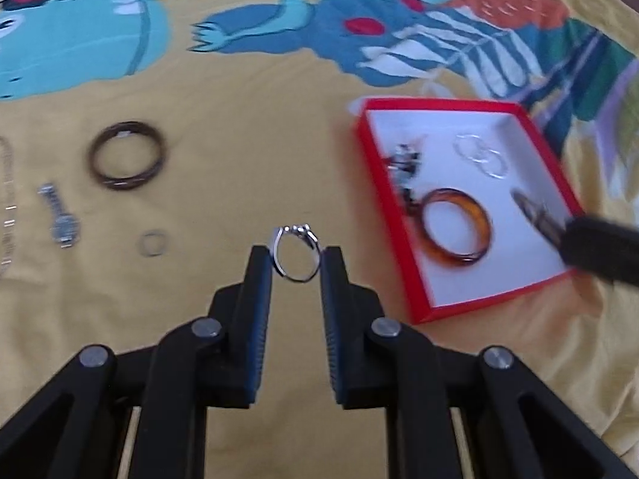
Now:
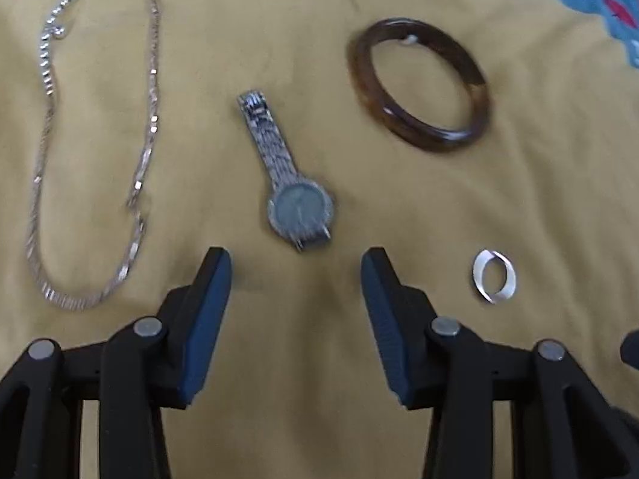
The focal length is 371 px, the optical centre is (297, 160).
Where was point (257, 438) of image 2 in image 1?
[49, 323]
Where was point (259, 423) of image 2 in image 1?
[50, 316]
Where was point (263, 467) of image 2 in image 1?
[52, 337]
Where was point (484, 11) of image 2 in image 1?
[184, 94]
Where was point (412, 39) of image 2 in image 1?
[124, 133]
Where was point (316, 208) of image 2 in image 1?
[70, 227]
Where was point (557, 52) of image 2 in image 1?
[242, 99]
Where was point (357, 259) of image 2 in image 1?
[86, 245]
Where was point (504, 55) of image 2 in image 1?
[188, 120]
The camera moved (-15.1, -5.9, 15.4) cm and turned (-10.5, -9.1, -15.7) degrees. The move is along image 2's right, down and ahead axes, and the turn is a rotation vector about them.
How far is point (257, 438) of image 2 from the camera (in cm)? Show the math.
Match in image 1: (49, 323)
Lens distortion: too large to triangulate
Depth ≈ 9.2 cm
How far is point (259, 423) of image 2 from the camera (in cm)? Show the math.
Match in image 1: (50, 316)
Lens distortion: too large to triangulate
Depth ≈ 9.5 cm
